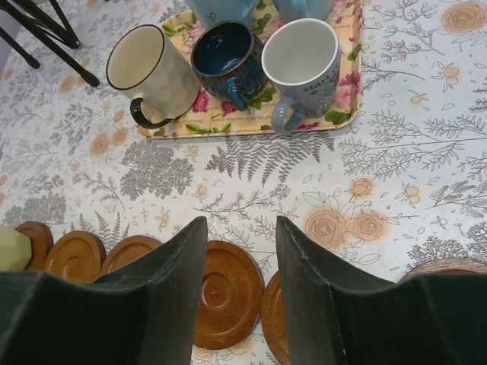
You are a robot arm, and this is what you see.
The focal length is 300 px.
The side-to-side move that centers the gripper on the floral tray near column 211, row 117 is 4.2 cm to the left.
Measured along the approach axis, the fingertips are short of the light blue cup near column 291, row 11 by 28.6 cm.
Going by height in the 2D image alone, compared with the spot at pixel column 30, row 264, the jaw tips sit higher.
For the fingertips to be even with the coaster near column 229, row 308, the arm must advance 2.0 cm.
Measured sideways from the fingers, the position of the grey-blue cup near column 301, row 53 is 5.6 cm to the right.
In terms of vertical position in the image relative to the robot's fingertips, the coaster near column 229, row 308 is further down.
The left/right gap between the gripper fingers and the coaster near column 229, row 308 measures 1.4 cm to the left.
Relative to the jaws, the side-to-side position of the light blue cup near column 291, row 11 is 5.4 cm to the right.
